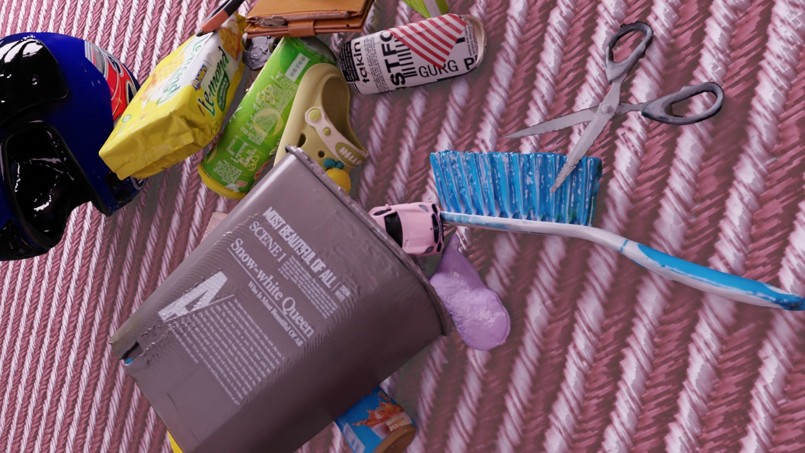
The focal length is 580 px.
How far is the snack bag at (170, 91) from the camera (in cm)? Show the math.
Edges: (239, 14), (123, 179)
Physical size parallel to the image plane ≈ 26.2 cm
Size in pixels = √((239 − 123)² + (179 − 14)²) = 202 px
Distance = focal length × physical size ÷ size in pixels = 580 × 26.2 ÷ 202 = 75.2 cm
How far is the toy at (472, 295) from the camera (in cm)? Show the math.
Edges: (447, 244), (503, 343)
Physical size parallel to the image plane ≈ 11.0 cm
Size in pixels = √((503 − 447)² + (343 − 244)²) = 114 px
Distance = focal length × physical size ÷ size in pixels = 580 × 11.0 ÷ 114 = 56.0 cm
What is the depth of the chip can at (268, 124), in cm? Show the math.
Edges: (317, 38), (214, 191)
Physical size parallel to the image plane ≈ 22.7 cm
Size in pixels = √((317 − 214)² + (191 − 38)²) = 184 px
Distance = focal length × physical size ÷ size in pixels = 580 × 22.7 ÷ 184 = 71.6 cm
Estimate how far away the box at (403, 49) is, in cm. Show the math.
Edges: (342, 73), (485, 35)
Physical size parallel to the image plane ≈ 15.9 cm
Size in pixels = √((485 − 342)² + (73 − 35)²) = 148 px
Distance = focal length × physical size ÷ size in pixels = 580 × 15.9 ÷ 148 = 62.3 cm
